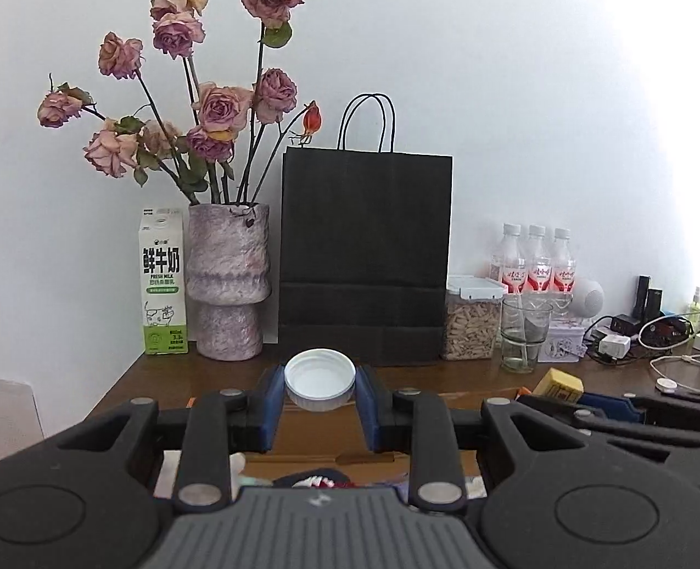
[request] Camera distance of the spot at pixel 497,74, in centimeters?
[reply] 67.9 cm
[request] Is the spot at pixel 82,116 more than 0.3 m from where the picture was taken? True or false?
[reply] True
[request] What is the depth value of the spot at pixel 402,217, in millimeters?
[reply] 603 mm
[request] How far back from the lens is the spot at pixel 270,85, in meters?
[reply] 0.473 m
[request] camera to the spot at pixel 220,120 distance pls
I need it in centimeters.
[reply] 45.5 cm
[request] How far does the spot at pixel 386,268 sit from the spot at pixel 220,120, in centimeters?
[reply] 31.8 cm
